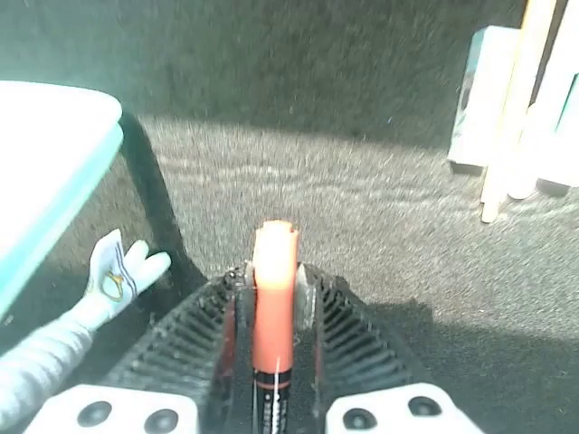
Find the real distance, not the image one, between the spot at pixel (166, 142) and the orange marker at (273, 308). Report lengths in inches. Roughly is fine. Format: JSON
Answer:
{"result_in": 5}
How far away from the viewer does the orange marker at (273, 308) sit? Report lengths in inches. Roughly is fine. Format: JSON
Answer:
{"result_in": 5}
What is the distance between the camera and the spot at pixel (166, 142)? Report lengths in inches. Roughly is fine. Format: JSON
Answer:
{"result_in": 9}
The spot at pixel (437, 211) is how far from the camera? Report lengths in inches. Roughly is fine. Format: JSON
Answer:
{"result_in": 9}
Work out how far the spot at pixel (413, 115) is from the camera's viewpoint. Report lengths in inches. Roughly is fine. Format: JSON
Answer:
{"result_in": 8}
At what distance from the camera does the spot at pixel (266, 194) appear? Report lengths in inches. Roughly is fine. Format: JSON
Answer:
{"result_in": 9}
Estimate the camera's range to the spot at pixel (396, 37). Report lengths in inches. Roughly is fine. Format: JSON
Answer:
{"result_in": 8}
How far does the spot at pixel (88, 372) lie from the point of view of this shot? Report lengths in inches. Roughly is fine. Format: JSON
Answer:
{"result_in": 10}
